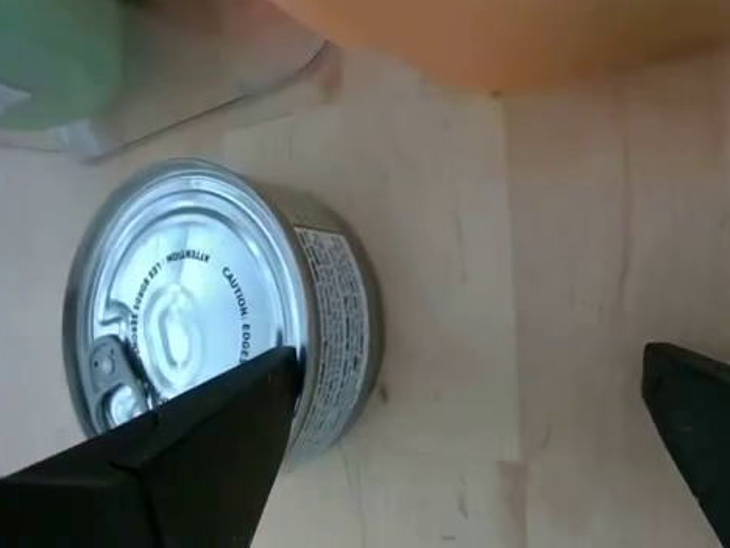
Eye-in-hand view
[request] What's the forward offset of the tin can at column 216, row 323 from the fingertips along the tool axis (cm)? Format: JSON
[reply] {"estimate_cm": 0.6}
